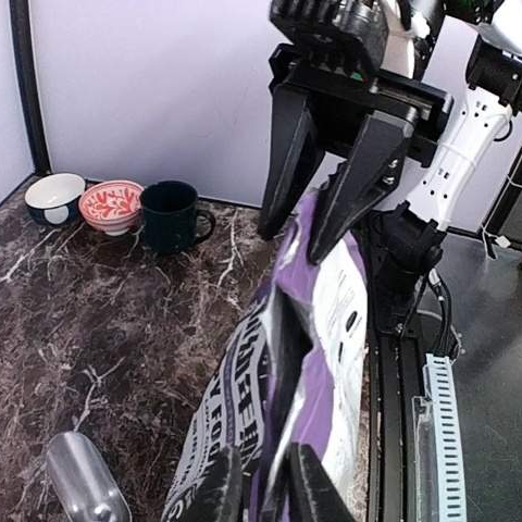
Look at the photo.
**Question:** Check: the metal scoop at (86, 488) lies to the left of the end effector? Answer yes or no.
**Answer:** Yes

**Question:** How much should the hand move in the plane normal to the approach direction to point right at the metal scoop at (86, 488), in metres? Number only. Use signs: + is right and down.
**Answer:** (-0.161, 0.216)

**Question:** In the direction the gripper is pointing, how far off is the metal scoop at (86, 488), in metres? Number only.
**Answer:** 0.105

